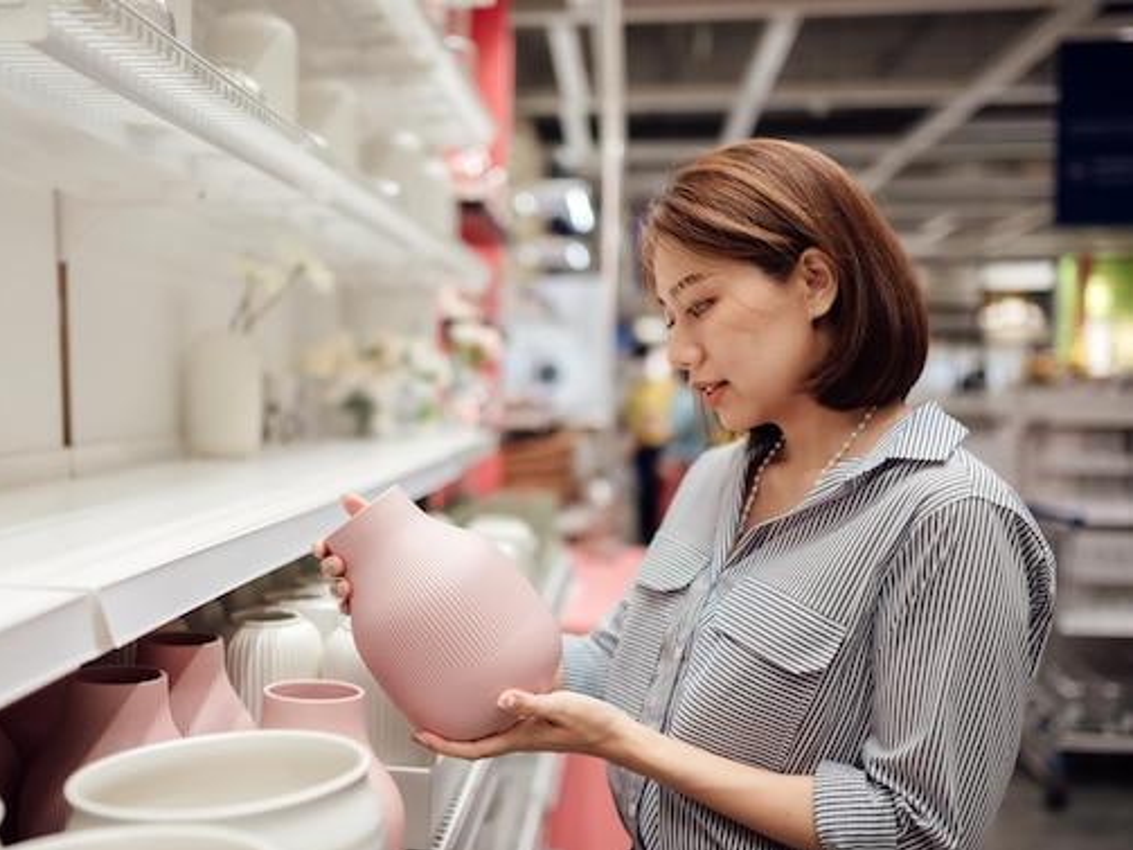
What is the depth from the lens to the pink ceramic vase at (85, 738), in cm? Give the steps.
Edge pixels: (18, 798), (167, 679)
Real span parallel to the image plane ≈ 17.0 cm
Apparent span = √((167 - 18)² + (798 - 679)²) = 191 px
Focal length ≈ 1260 px
Distance = focal length · real span / apparent span = 1260 · 17.0 / 191 = 112.1 cm
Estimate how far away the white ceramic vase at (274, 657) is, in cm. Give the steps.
Edge pixels: (256, 608), (256, 721)
Real span parallel to the image plane ≈ 13.3 cm
Apparent span = 721 - 608 = 113 px
Distance = focal length · real span / apparent span = 1260 · 13.3 / 113 = 148.3 cm
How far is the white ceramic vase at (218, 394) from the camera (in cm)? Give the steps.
Edge pixels: (223, 331), (222, 457)
Real span parallel to the image plane ≈ 25.1 cm
Apparent span = √((223 - 222)² + (457 - 331)²) = 126 px
Distance = focal length · real span / apparent span = 1260 · 25.1 / 126 = 251.0 cm
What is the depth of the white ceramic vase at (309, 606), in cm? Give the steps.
Edge pixels: (269, 592), (332, 633)
Real span parallel to the image plane ≈ 10.4 cm
Apparent span = √((332 - 269)² + (633 - 592)²) = 75 px
Distance = focal length · real span / apparent span = 1260 · 10.4 / 75 = 174.7 cm
